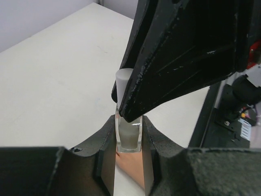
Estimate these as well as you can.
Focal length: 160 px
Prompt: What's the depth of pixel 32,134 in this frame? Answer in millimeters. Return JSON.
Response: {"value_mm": 416}

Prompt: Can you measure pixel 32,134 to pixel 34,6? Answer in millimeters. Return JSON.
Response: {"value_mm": 486}

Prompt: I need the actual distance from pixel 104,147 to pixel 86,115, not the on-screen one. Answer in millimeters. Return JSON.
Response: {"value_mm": 407}

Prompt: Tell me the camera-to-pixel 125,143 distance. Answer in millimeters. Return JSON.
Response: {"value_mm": 130}

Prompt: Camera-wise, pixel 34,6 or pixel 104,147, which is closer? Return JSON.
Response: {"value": "pixel 104,147"}

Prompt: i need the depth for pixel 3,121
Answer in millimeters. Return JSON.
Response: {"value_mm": 426}

